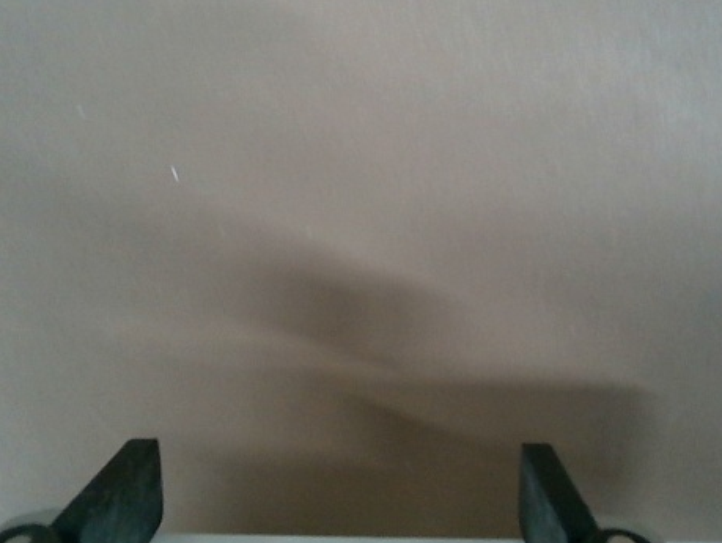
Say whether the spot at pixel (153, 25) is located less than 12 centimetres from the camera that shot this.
No.

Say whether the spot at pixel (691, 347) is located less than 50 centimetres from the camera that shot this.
Yes.

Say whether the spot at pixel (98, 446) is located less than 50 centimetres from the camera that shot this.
Yes.

